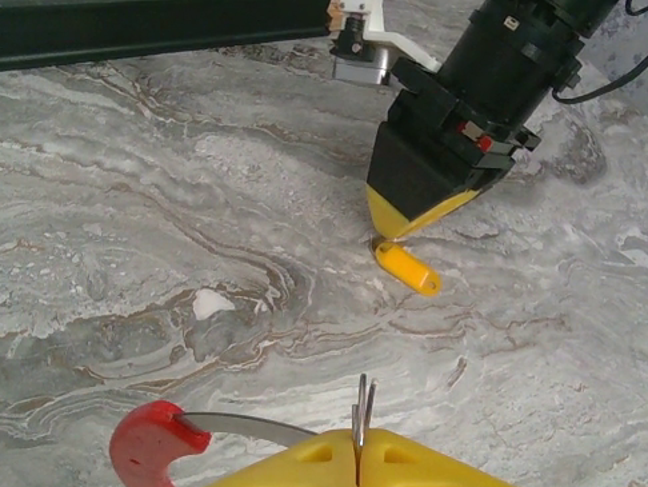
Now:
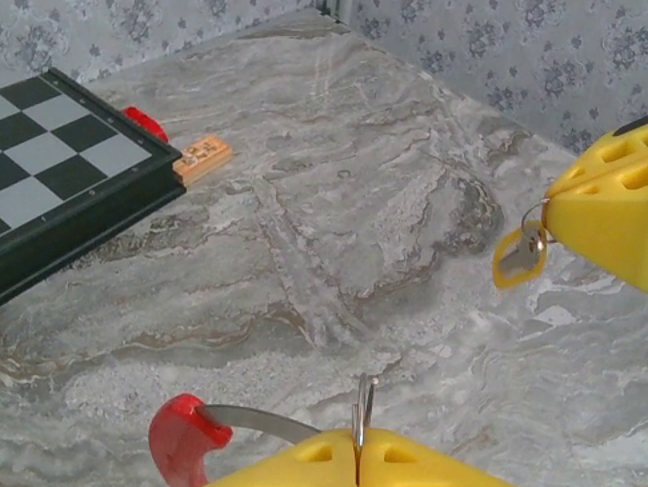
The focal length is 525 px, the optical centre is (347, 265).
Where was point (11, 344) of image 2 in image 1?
[154, 87]
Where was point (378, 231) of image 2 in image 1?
hidden
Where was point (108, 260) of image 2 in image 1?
[251, 59]
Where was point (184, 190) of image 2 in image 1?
[328, 32]
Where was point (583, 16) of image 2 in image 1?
out of view
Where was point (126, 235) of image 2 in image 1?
[270, 46]
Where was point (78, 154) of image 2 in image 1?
out of view
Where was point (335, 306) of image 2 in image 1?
hidden
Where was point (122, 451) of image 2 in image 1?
[239, 205]
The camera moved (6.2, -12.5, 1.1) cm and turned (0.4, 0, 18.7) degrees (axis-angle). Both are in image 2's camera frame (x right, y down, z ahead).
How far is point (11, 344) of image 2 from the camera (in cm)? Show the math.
Match in image 1: (154, 87)
Lens distortion: small
Corrected for the turn = (154, 87) rotated by (-0.4, 0, -18.7) degrees = (108, 162)
Disparity in y = 162 - 344 = -182 px
Pixels from centre = 162 - 265 = -103 px
Depth = (focal length * move down - pixels from centre * move ahead) / disparity = (525 * (-12.5) - (-103) * 1.1) / (-182) = (-6562.5 - (-113.3)) / (-182) = -6449.2 / (-182) = 35.4 cm
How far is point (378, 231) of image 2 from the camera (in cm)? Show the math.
Match in image 1: hidden, so can't triangulate
Estimated depth: about 47.0 cm
